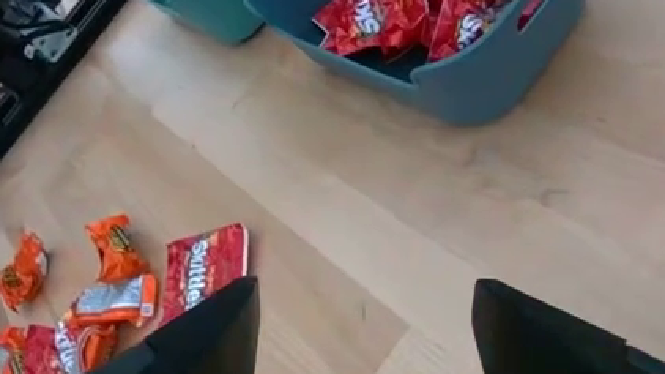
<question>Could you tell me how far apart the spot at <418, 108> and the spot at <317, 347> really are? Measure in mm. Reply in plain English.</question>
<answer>Straight-line distance, the spot at <418, 108> to the spot at <317, 347>: 160 millimetres.</answer>
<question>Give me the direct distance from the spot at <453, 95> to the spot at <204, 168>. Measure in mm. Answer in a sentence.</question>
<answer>From the spot at <453, 95> to the spot at <204, 168> it is 229 millimetres.</answer>
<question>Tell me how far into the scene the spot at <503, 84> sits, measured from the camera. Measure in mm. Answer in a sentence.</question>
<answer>Judging by eye, the spot at <503, 84> is 277 millimetres from the camera.</answer>
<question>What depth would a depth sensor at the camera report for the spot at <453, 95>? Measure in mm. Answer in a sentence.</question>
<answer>Relative to the camera, the spot at <453, 95> sits at a depth of 272 millimetres.</answer>
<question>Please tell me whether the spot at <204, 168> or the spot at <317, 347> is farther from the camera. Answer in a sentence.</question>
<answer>Of the pair the spot at <204, 168> and the spot at <317, 347>, the one farther out is the spot at <204, 168>.</answer>
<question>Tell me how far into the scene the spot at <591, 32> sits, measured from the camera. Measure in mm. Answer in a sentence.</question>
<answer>The spot at <591, 32> has a depth from the camera of 303 millimetres.</answer>
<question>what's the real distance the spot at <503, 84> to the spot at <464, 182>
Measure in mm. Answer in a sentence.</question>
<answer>The distance separating the spot at <503, 84> and the spot at <464, 182> is roughly 59 millimetres.</answer>
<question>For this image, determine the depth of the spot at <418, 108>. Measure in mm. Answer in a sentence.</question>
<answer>In camera coordinates, the spot at <418, 108> has a depth of 327 millimetres.</answer>
